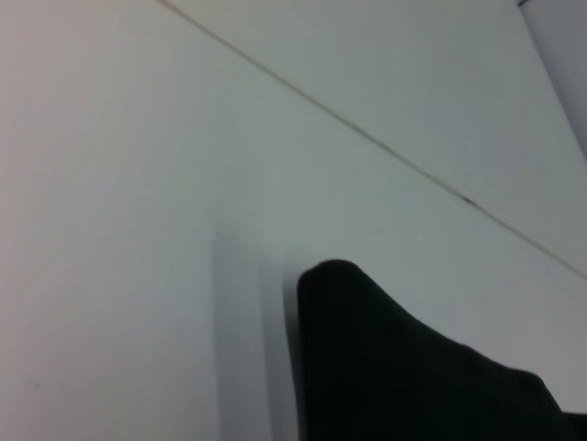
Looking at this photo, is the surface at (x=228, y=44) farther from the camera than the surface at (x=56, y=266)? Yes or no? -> yes
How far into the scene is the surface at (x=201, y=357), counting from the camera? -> about 8.3 inches
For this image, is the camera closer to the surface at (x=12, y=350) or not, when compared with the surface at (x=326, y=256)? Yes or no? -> yes
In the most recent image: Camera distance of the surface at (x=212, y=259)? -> about 9.3 inches
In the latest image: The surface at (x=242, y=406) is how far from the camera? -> about 8.5 inches
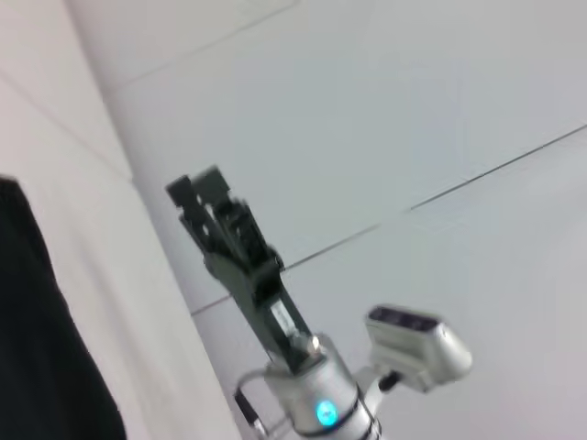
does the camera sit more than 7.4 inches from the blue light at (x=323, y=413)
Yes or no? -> yes
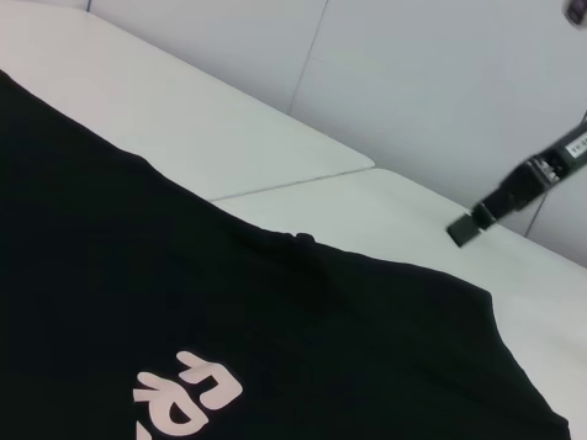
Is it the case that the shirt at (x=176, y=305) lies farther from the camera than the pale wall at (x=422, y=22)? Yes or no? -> no
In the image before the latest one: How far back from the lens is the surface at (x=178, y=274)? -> about 31.7 inches
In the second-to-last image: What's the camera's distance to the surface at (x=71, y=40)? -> about 32.3 inches
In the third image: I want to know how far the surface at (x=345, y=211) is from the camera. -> about 30.6 inches
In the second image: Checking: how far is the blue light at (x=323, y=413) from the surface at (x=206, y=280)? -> about 15.8 inches
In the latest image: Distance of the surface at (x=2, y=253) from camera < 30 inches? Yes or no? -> yes
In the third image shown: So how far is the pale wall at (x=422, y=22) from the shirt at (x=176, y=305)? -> about 23.4 inches
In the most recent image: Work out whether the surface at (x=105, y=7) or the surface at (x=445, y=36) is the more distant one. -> the surface at (x=105, y=7)
